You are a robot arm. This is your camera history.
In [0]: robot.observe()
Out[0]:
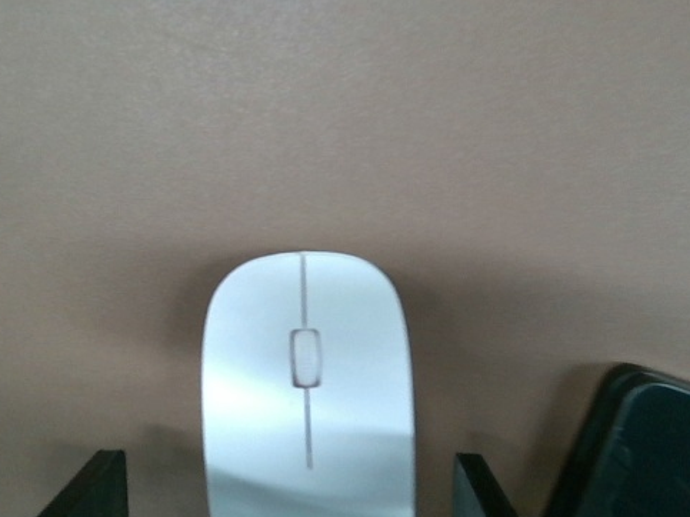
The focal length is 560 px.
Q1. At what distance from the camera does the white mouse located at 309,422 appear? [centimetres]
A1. About 15.5 centimetres.

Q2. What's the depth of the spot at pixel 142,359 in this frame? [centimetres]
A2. About 16.7 centimetres.

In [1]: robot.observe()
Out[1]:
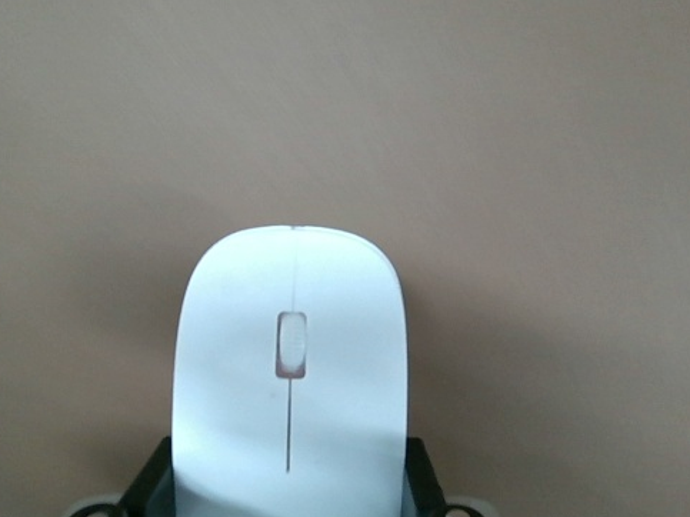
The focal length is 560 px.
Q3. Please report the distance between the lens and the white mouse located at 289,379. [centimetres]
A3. About 13.4 centimetres.

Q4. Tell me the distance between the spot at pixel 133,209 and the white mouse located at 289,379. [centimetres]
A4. Straight line: 9.9 centimetres.

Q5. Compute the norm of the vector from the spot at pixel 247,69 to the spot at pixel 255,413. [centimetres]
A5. Just about 11.8 centimetres.

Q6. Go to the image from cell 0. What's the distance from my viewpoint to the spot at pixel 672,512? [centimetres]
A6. Looks like 16.6 centimetres.

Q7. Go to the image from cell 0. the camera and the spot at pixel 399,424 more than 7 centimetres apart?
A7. yes

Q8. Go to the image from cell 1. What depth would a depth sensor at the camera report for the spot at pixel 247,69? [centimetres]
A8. That's 19.1 centimetres.

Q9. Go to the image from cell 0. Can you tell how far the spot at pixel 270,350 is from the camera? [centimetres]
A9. About 15.3 centimetres from the camera.

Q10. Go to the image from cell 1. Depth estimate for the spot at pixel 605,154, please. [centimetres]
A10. 19.8 centimetres or so.

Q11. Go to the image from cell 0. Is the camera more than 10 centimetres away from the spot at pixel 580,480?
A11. yes

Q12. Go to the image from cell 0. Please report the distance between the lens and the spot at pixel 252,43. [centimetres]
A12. Around 15.4 centimetres.

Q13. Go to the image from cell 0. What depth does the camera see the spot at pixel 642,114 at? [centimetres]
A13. The spot at pixel 642,114 sits about 16.3 centimetres away.

